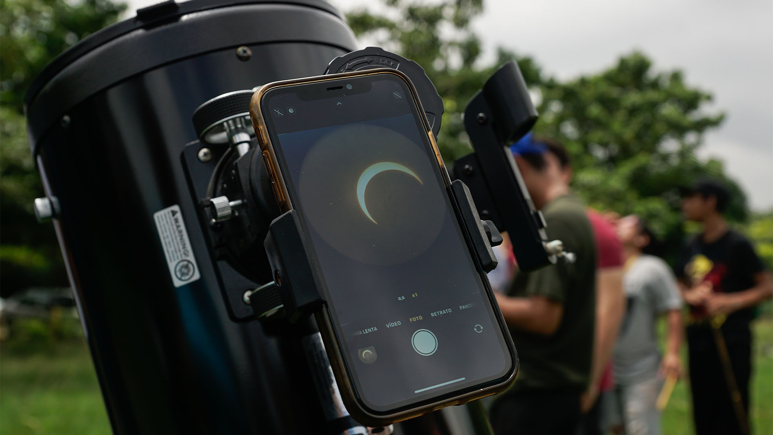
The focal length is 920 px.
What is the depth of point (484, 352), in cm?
157.8
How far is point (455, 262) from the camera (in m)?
1.624
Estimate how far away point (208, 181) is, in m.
1.754
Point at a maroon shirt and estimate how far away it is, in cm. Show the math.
Pixel: (606, 261)
Edge pixels: (603, 216), (609, 389)
Span in the image = sqrt((609 - 603)**2 + (389 - 216)**2) = 173 px
Real span ~ 64.9 cm
Distance = focal length * real span / span in the image = 920 * 64.9 / 173 = 345.1 cm
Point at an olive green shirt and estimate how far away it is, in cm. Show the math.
Pixel: (574, 299)
Edge pixels: (551, 388), (573, 195)
Span in the image = sqrt((573 - 551)**2 + (388 - 195)**2) = 194 px
Real span ~ 62.6 cm
Distance = focal length * real span / span in the image = 920 * 62.6 / 194 = 296.9 cm
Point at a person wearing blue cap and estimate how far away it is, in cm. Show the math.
Pixel: (551, 306)
Edge pixels: (544, 432), (558, 144)
Span in the image = sqrt((558 - 544)**2 + (432 - 144)**2) = 288 px
Real span ~ 92.8 cm
Distance = focal length * real span / span in the image = 920 * 92.8 / 288 = 296.4 cm
